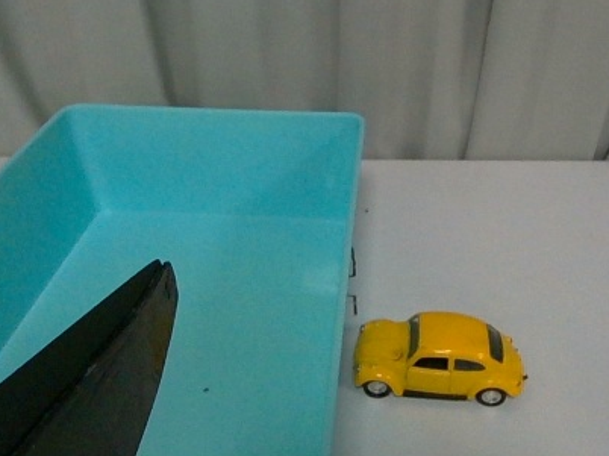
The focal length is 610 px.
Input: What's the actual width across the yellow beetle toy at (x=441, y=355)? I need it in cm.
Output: I'd estimate 5.0 cm.
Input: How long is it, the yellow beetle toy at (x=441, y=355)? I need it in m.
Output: That's around 0.103 m.
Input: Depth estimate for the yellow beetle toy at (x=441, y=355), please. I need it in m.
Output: I'd estimate 0.359 m.
